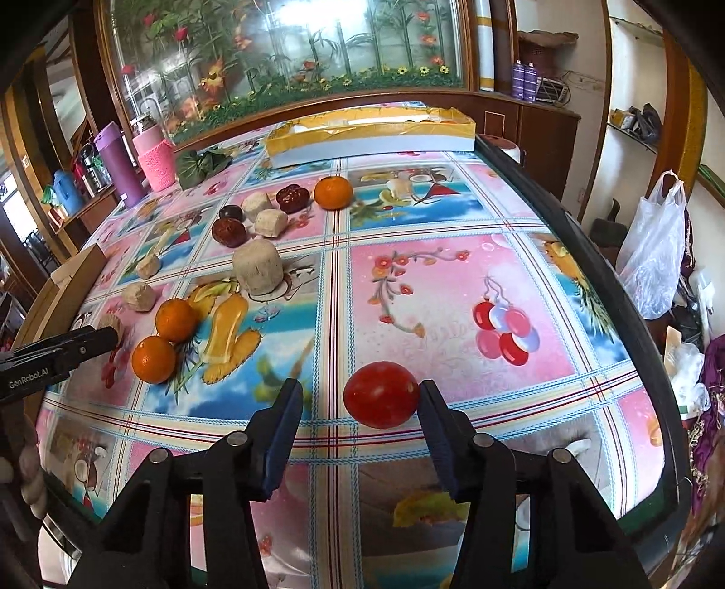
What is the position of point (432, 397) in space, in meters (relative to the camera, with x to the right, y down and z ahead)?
(0.027, 0.032, 0.098)

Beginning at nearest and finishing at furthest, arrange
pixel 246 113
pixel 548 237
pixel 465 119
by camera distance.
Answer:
pixel 548 237, pixel 465 119, pixel 246 113

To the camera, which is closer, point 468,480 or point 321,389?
point 468,480

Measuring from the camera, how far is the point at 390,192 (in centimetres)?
25.9

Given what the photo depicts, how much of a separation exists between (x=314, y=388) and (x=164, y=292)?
0.605 ft

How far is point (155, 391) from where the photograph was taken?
147 millimetres

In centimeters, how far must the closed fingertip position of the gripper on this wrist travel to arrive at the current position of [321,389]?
2.2

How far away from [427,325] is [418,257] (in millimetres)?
60

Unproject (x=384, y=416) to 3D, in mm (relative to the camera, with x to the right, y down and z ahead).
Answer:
(10, 42, 106)

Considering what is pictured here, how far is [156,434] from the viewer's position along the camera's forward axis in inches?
4.96

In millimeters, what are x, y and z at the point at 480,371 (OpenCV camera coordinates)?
(63, 30, 131)

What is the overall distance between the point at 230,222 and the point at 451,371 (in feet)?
0.711

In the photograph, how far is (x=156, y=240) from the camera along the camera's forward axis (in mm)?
291

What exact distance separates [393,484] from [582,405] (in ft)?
0.347

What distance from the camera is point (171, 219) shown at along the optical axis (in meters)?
0.314

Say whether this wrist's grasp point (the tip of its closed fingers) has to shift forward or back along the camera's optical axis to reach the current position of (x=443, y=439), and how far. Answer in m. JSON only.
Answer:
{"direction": "back", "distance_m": 0.051}

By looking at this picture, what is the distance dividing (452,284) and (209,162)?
0.487 m

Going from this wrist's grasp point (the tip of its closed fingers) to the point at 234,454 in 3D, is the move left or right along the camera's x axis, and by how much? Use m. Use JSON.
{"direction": "left", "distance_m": 0.037}

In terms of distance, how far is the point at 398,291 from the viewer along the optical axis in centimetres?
17.4

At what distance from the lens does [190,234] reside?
274mm

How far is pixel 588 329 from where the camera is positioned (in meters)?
0.132

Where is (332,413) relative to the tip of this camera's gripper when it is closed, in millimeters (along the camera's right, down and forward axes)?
(-14, 13, -1)

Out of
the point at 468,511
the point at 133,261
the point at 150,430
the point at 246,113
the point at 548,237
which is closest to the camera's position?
the point at 468,511

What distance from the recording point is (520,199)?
231 millimetres

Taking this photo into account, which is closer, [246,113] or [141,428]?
[141,428]

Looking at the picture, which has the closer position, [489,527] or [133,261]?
[489,527]
